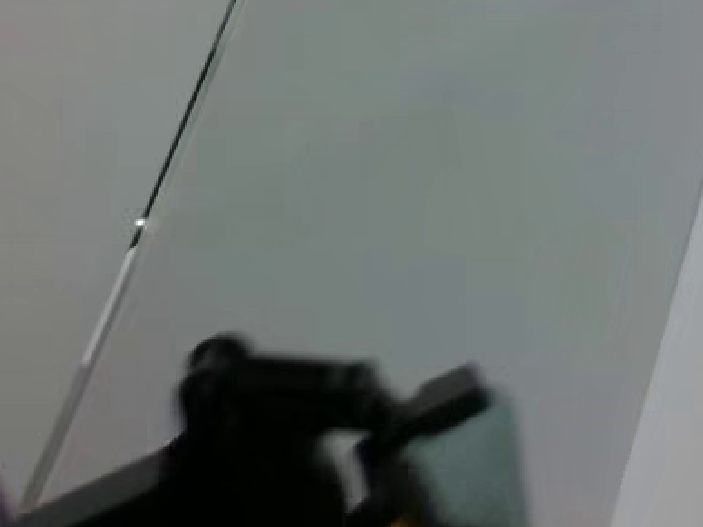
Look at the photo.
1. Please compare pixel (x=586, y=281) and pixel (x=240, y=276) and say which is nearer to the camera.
pixel (x=240, y=276)
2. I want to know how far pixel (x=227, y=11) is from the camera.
711mm
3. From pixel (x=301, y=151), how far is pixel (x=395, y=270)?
102mm
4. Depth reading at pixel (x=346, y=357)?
717mm
